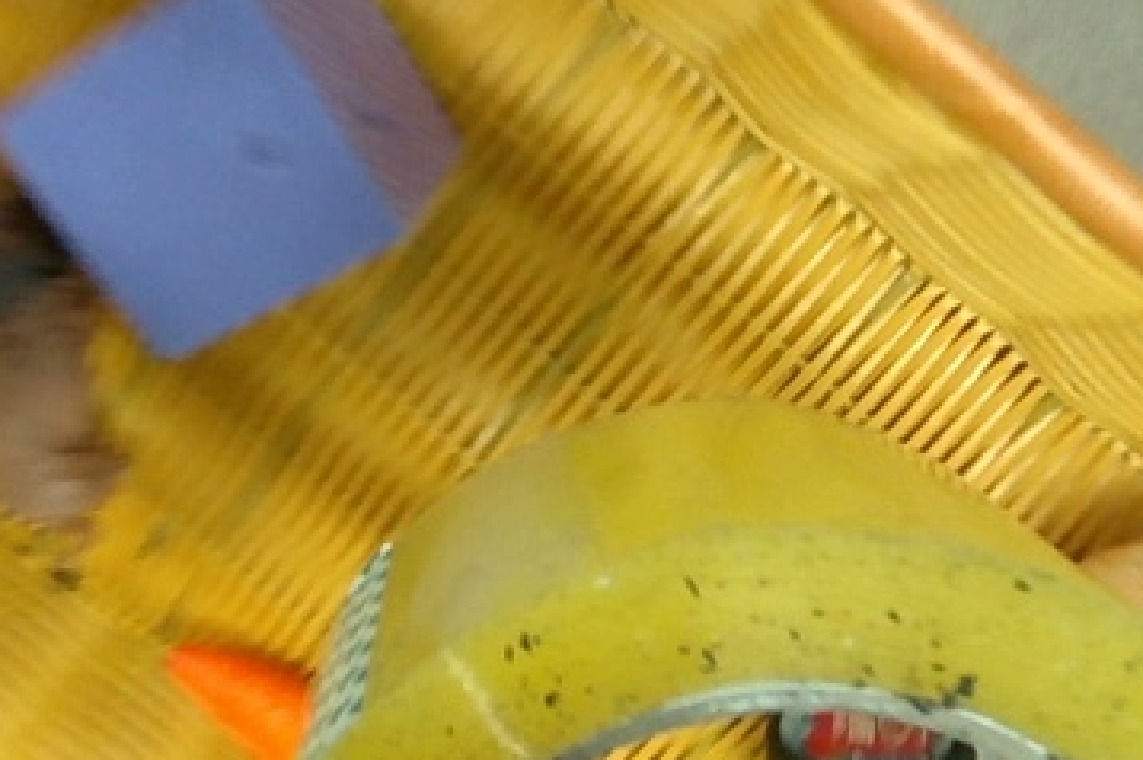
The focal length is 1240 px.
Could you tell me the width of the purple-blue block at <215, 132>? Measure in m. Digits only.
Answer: 0.082
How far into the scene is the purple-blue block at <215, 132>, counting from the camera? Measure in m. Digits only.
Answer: 0.227
